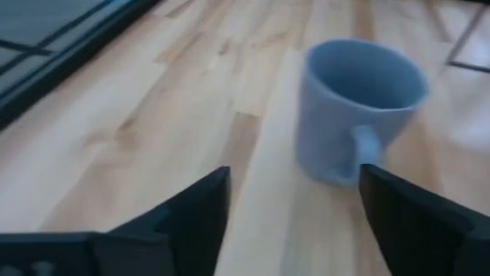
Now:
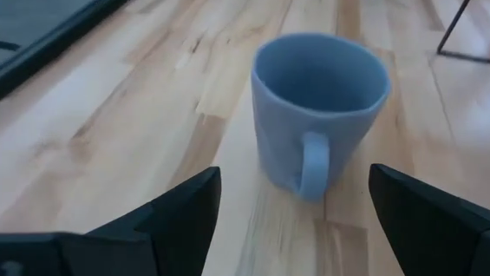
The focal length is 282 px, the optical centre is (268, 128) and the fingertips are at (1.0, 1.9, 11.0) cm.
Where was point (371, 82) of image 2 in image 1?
[409, 84]
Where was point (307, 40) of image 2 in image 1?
[352, 45]
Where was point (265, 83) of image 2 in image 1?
[321, 81]
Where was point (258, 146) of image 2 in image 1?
[296, 142]
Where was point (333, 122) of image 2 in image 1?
[383, 117]
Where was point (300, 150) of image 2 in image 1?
[350, 142]
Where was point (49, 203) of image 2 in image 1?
[103, 191]
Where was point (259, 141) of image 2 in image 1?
[299, 137]
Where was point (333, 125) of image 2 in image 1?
[383, 120]
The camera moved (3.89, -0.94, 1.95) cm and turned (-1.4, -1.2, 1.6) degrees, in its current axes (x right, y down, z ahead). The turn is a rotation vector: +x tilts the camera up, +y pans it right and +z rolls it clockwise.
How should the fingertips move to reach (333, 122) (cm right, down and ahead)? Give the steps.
Same point in image 1: (383, 117)
Lens distortion: small
With the camera's turn undone = (383, 117) rotated by (1.4, 1.2, -1.6) degrees = (390, 107)
Disparity in x = 390 - 333 = 57 px
Pixels from centre = 390 - 268 = 122 px
Depth = (focal length · move right - pixels from centre · move ahead) / disparity = (282 · 3.89 - 122 · 1.95) / 57 = (1096.98 - 237.9) / 57 = 859.08 / 57 = 15.1 cm
Right of the camera = (x - centre x) · depth / focal length = (333 - 268) · 15.1 / 282 = 3.5 cm
Down from the camera = (y - centre y) · depth / focal length = (122 - 128) · 15.1 / 282 = -0.3 cm
Offset = (right, down, depth) - fingertips = (3.5, -0.3, 15.1) - (1.0, 1.9, 11.0) = (2.5, -2.2, 4.1) cm
Between the fingers? no
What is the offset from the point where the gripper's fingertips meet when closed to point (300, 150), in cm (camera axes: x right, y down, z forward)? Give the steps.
Same point in image 1: (350, 142)
Lens distortion: small
With the camera's turn undone = (350, 142) rotated by (1.4, 1.2, -1.6) degrees = (357, 133)
Disparity in x = 357 - 300 = 57 px
Pixels from centre = 357 - 268 = 89 px
Depth = (focal length · move right - pixels from centre · move ahead) / disparity = (282 · 3.89 - 89 · 1.95) / 57 = (1096.98 - 173.55) / 57 = 923.43 / 57 = 16.2 cm
Right of the camera = (x - centre x) · depth / focal length = (300 - 268) · 16.2 / 282 = 1.8 cm
Down from the camera = (y - centre y) · depth / focal length = (150 - 128) · 16.2 / 282 = 1.3 cm
Offset = (right, down, depth) - fingertips = (1.8, 1.3, 16.2) - (1.0, 1.9, 11.0) = (0.8, -0.6, 5.2) cm
Between the fingers? no
